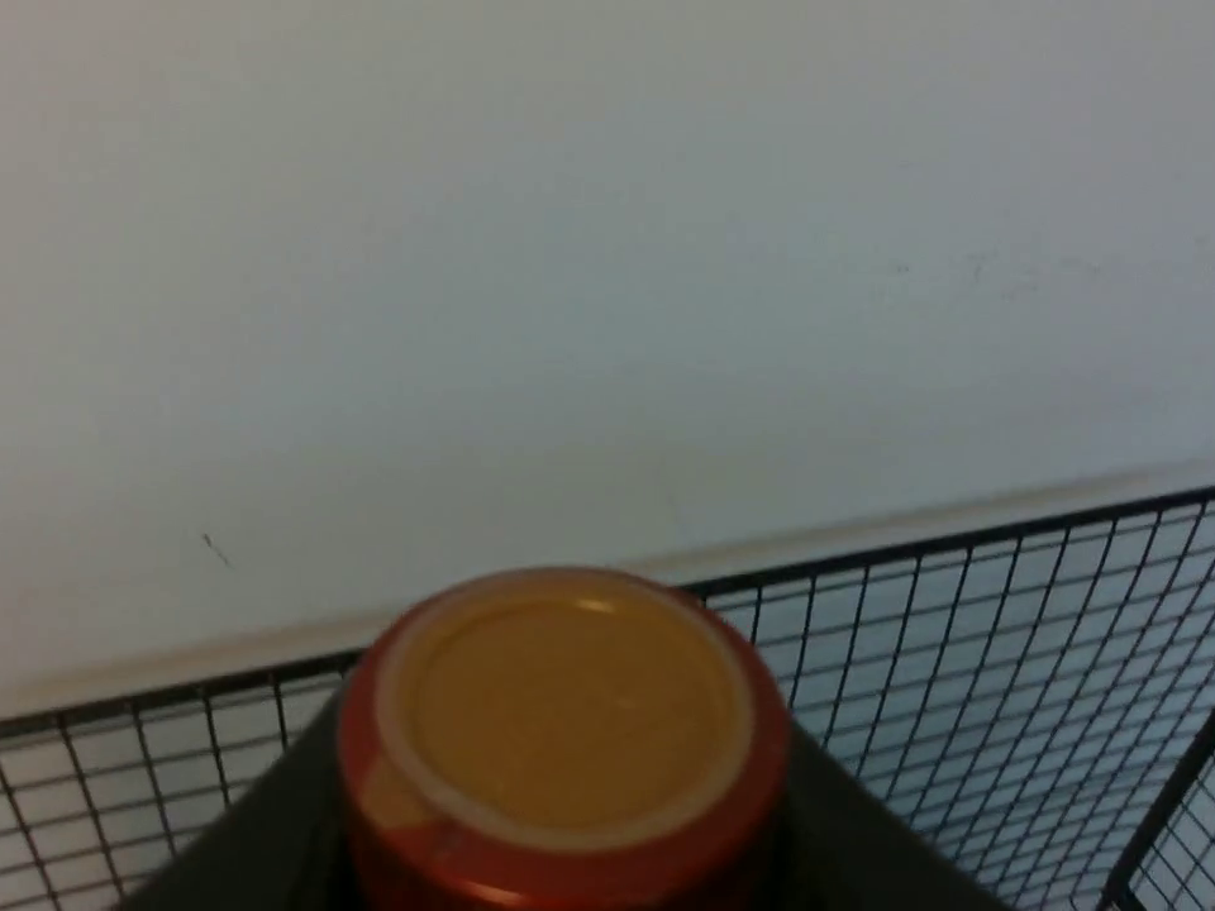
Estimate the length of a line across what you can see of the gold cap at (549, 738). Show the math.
True size ≈ 3.4 cm
Edge pixels: (338, 738), (789, 738)
Size in the image = 789 - 338 = 451 px
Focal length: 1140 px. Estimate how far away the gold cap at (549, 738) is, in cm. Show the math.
Depth = focal length · true size / size in the image = 1140 · 3.4 / 451 = 8.6 cm
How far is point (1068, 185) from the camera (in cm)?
27.6
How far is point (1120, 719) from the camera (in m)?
0.397
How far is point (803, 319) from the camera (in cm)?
27.7
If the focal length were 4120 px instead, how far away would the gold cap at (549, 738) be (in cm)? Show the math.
Depth = focal length · true size / size in the image = 4120 · 3.4 / 451 = 31.1 cm
